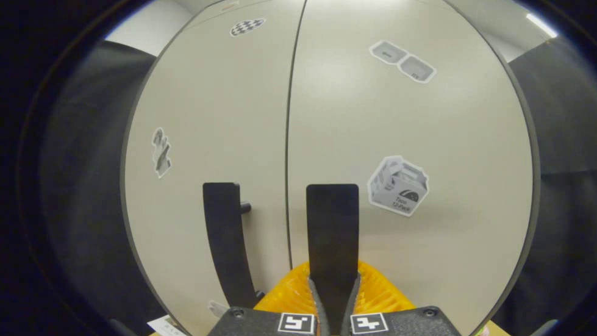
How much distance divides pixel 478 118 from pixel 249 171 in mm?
218

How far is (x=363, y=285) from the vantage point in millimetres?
84

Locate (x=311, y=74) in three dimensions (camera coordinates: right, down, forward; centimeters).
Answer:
(0.8, -9.7, 16.0)

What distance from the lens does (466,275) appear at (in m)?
0.105

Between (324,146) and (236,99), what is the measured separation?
4.08 inches

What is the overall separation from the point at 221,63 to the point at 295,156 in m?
0.168

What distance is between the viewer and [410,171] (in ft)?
0.434

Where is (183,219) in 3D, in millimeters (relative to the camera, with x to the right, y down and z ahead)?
(-126, 57, 177)

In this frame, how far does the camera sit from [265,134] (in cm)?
16.3

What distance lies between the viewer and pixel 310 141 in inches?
6.04

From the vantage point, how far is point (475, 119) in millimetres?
119

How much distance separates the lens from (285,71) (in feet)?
0.547

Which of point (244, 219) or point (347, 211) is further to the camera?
point (244, 219)

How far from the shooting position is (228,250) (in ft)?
0.385

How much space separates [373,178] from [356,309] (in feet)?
0.342

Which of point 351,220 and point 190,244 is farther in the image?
point 190,244

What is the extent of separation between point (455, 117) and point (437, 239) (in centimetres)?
12.4

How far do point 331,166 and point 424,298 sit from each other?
16.8cm

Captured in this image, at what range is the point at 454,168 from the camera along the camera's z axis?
4.82 inches

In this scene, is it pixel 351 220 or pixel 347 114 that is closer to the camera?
pixel 351 220

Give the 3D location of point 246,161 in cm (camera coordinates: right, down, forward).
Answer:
(-4.5, -0.6, 16.5)
